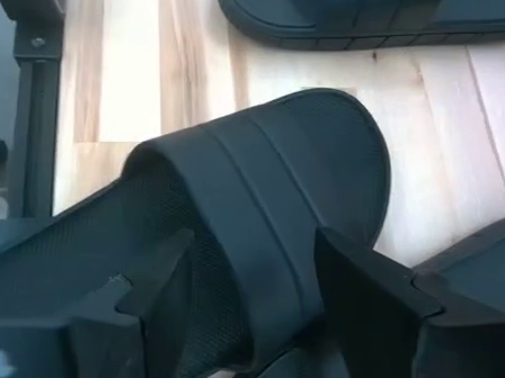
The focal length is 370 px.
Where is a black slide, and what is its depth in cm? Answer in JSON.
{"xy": [324, 11], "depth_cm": 20.6}
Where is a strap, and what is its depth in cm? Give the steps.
Location: (373, 1)
Opposite edges: (321, 2), (439, 2)
Span in the image = 439 − 321 = 118 px
Real span ≈ 6.6 cm
Distance = focal length × real span ÷ span in the image = 370 × 6.6 ÷ 118 = 20.7 cm
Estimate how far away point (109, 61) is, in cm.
21.2
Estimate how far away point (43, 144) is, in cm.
19.0
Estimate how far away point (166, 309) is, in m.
0.072
